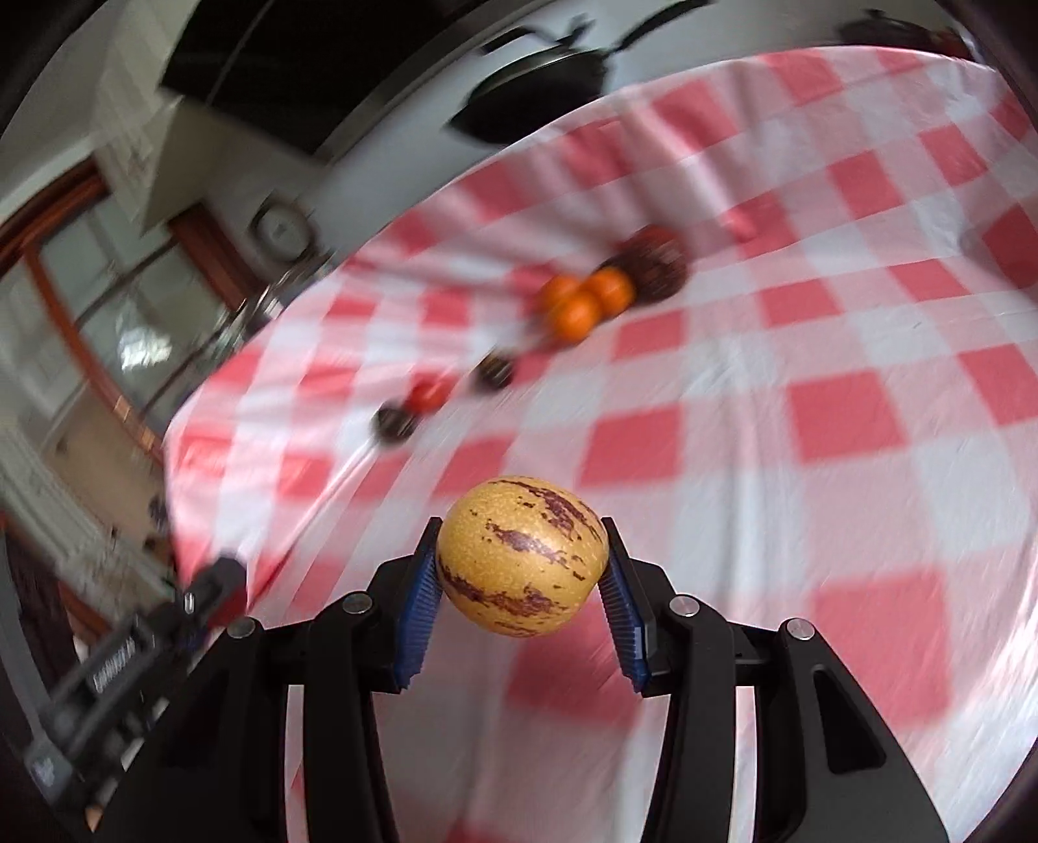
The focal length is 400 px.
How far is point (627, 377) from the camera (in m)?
0.26
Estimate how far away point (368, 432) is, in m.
0.39
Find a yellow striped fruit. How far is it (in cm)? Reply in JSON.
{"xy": [521, 555], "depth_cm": 8.9}
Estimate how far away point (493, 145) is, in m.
0.56
